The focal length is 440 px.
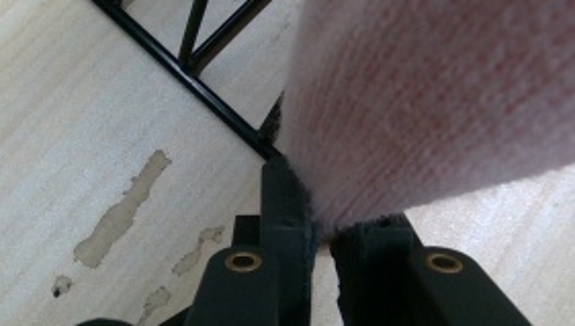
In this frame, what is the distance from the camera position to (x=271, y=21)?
0.14 m

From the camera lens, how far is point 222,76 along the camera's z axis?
0.14 m

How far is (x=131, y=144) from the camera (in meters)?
0.13

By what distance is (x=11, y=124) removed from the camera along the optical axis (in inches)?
5.06

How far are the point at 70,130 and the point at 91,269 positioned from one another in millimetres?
41

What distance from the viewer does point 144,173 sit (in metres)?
0.13

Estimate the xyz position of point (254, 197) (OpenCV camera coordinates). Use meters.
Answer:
(-0.010, 0.010, 0.131)

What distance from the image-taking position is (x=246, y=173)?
13.2cm

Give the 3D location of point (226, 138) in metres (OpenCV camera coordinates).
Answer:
(-0.019, -0.007, 0.133)

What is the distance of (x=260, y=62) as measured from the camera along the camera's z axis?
0.14 meters

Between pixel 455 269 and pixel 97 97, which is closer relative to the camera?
pixel 455 269

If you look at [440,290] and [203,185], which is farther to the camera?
[203,185]

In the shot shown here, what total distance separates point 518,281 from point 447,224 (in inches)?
1.08

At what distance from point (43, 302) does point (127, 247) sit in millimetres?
27

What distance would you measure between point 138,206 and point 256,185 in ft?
0.12

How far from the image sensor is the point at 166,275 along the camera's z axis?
0.413ft

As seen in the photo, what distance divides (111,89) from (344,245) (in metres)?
0.09

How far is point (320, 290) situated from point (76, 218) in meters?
0.07

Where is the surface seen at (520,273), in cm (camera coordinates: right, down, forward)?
(7.0, 3.3, 13.5)

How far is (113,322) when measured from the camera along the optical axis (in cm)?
6.1

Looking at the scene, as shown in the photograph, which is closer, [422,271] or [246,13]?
[422,271]
